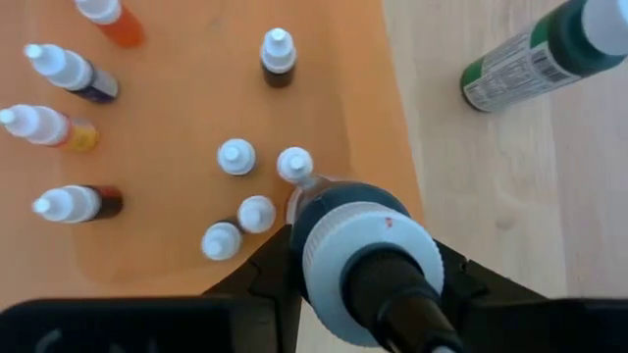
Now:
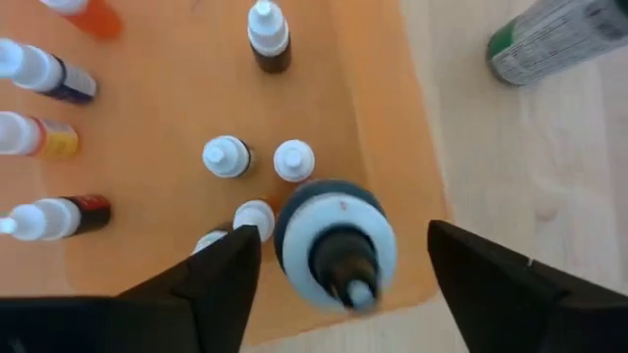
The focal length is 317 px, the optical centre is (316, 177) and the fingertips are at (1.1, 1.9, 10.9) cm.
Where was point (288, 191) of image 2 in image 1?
[288, 190]
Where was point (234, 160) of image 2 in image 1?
[245, 160]
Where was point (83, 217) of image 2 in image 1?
[102, 204]
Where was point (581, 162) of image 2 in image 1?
[535, 180]
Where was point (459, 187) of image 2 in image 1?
[433, 195]
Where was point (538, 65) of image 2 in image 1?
[499, 96]
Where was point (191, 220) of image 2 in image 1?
[198, 211]
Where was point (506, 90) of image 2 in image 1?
[475, 115]
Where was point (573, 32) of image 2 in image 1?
[525, 73]
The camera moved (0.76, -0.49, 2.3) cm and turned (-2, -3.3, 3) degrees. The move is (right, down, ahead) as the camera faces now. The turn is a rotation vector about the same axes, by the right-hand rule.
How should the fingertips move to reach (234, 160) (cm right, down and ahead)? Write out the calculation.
In image 1: (245, 160)
Lens distortion: small
With the camera's turn undone = (245, 160) rotated by (2, 3.3, -3) degrees = (263, 152)
Disparity in x = 263 - 234 = 29 px
Pixels from centre = 263 - 316 = -53 px
Depth = (focal length × move right - pixels from centre × move ahead) / disparity = (317 × 0.76 - (-53) × 2.3) / 29 = (240.92 - (-121.9)) / 29 = 362.82 / 29 = 12.5 cm
Right of the camera = (x - centre x) × depth / focal length = (234 - 316) × 12.5 / 317 = -3.2 cm
Down from the camera = (y - centre y) × depth / focal length = (160 - 177) × 12.5 / 317 = -0.7 cm
Offset = (right, down, depth) - fingertips = (-3.2, -0.7, 12.5) - (1.1, 1.9, 10.9) = (-4.3, -2.6, 1.6) cm
If I closed now, would that point be between the fingertips? no
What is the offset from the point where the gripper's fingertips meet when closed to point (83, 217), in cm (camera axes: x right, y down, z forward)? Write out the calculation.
In image 1: (102, 204)
Lens distortion: small
With the camera's turn undone = (102, 204) rotated by (2, 3.3, -3) degrees = (129, 202)
Disparity in x = 129 - 83 = 46 px
Pixels from centre = 129 - 316 = -187 px
Depth = (focal length × move right - pixels from centre × move ahead) / disparity = (317 × 0.76 - (-187) × 2.3) / 46 = (240.92 - (-430.1)) / 46 = 671.02 / 46 = 14.6 cm
Right of the camera ≈ -10.9 cm
Down from the camera ≈ 1.9 cm
Offset = (right, down, depth) - fingertips = (-10.9, 1.9, 14.6) - (1.1, 1.9, 10.9) = (-12.0, 0.0, 3.7) cm
If I closed now, would that point be between the fingertips? no
